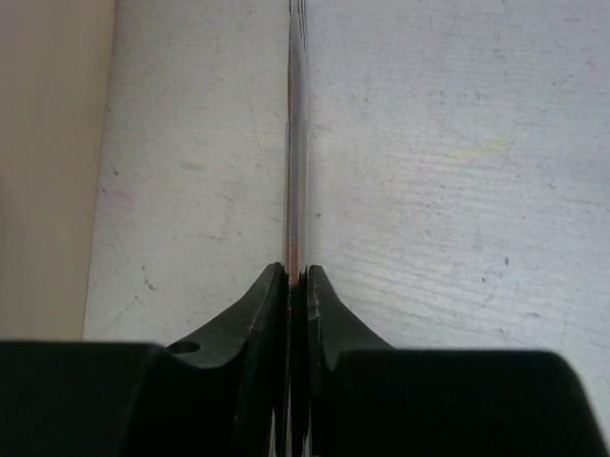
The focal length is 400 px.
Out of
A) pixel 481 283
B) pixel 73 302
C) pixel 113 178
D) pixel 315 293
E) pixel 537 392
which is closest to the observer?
pixel 537 392

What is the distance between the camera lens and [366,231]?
154 mm

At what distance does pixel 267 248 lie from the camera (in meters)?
0.16

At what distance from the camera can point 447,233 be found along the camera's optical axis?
0.484ft

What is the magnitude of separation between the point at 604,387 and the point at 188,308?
0.481 ft

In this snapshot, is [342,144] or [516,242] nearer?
[516,242]

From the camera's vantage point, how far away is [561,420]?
3.0 centimetres

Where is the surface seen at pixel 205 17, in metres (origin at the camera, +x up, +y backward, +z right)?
(0.105, -0.199, -0.050)

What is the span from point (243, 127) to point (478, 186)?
0.331 feet

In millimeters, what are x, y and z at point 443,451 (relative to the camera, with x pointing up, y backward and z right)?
(-16, -29, 10)

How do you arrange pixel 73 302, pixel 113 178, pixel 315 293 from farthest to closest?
1. pixel 113 178
2. pixel 73 302
3. pixel 315 293

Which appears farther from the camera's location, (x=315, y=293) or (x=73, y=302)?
(x=73, y=302)

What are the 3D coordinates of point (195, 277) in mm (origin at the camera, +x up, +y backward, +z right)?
(-20, -161, -44)

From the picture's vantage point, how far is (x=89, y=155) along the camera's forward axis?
17.9cm

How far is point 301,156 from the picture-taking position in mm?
167

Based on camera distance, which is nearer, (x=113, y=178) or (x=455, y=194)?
(x=455, y=194)

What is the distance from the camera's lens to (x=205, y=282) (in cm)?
16.0

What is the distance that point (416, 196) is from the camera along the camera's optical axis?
0.15m

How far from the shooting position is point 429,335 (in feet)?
0.46

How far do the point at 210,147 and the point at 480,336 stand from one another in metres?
0.13

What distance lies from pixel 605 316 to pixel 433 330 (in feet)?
0.18

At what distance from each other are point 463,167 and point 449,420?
139 millimetres

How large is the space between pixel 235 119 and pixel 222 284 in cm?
7.4
